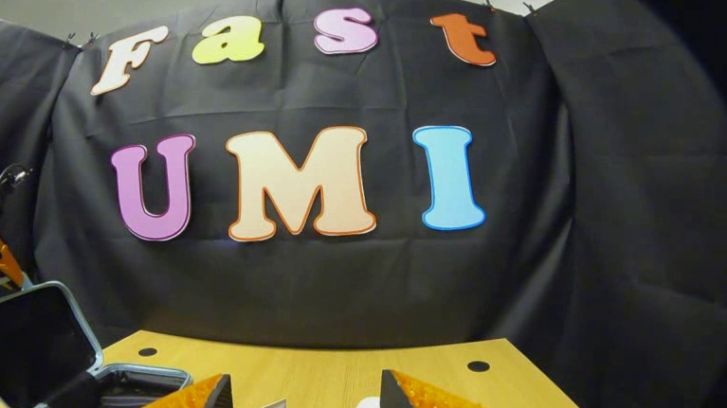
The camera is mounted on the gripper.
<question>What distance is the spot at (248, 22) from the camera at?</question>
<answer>81.0 cm</answer>
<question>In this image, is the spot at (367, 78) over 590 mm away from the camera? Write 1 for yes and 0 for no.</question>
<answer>1</answer>
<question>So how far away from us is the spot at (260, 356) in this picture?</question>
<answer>66.7 cm</answer>
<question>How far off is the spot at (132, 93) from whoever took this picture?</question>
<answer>73.1 cm</answer>
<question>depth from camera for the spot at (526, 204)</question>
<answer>79.0 cm</answer>
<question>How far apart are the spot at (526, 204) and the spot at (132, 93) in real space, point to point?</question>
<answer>128.5 cm</answer>
